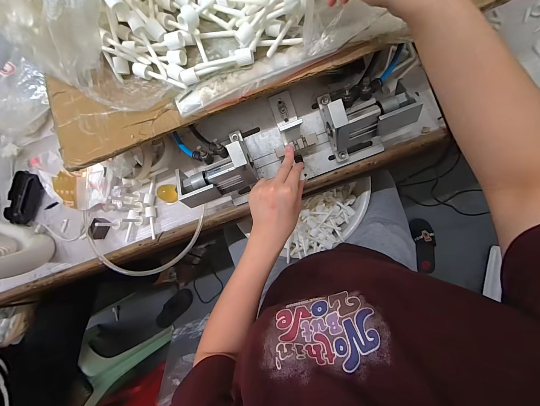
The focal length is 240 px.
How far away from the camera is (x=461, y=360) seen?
218mm

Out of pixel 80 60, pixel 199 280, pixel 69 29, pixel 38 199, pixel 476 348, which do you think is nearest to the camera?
pixel 476 348

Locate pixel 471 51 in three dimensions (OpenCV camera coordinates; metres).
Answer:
(0.172, -0.129, 0.202)

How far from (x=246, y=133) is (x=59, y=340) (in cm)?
98.9

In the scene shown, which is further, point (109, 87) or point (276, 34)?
point (109, 87)

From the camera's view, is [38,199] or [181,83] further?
[38,199]

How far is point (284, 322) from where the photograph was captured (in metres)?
0.283

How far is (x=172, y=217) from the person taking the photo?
477 millimetres

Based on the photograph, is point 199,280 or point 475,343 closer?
point 475,343

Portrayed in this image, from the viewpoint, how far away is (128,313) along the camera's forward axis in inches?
56.89

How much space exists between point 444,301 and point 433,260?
0.988 m

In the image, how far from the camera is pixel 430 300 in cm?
24.3

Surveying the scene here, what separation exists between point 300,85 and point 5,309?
40.80 inches

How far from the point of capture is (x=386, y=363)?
0.668 ft

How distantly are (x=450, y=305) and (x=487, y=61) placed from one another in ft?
0.719

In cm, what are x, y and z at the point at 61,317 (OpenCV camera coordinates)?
(-71.7, 39.2, 81.3)

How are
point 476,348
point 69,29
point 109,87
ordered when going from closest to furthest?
1. point 476,348
2. point 69,29
3. point 109,87

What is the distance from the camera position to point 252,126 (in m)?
0.405

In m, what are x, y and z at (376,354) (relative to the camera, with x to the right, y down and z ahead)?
(0.097, 0.137, 0.215)

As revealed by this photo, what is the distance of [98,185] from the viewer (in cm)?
46.4

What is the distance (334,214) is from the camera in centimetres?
60.2

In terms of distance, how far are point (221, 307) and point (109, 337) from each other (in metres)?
1.438

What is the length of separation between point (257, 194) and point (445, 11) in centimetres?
25.7
